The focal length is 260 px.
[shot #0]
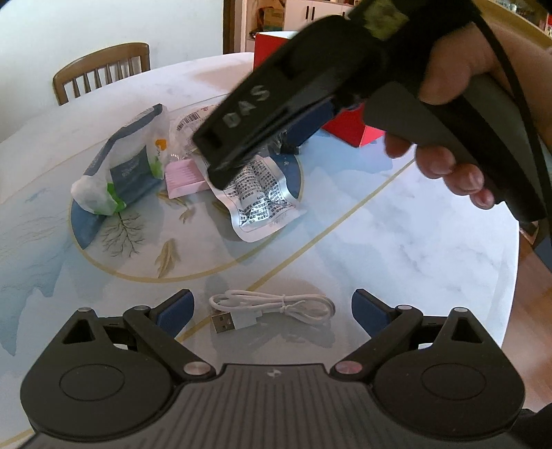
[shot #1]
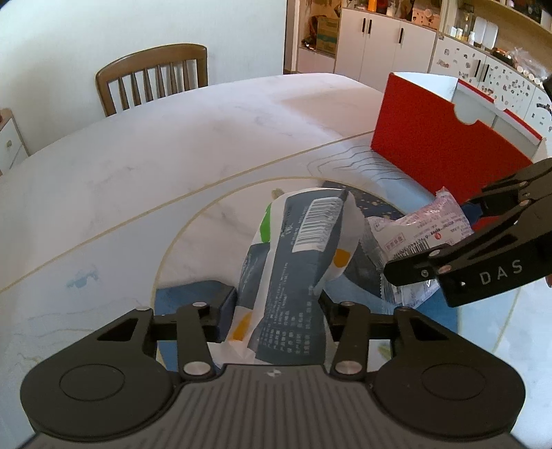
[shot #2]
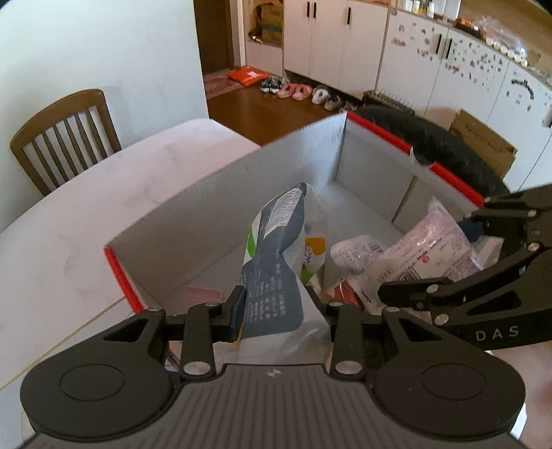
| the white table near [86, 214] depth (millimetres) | 308 |
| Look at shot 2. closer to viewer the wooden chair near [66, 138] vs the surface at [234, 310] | surface at [234, 310] |
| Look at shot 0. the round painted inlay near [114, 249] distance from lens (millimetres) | 173 |
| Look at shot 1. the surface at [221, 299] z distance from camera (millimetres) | 107 |
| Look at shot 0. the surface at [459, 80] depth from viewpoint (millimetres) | 63 |
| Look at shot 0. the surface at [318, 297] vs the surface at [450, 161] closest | surface at [450, 161] |
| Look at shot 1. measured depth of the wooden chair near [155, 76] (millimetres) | 822 |
